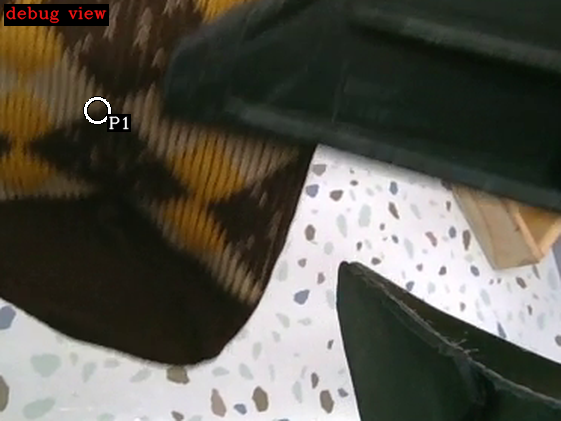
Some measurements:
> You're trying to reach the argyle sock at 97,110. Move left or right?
Left for the argyle sock at 97,110.
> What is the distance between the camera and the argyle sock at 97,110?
I'd estimate 11.0 cm.
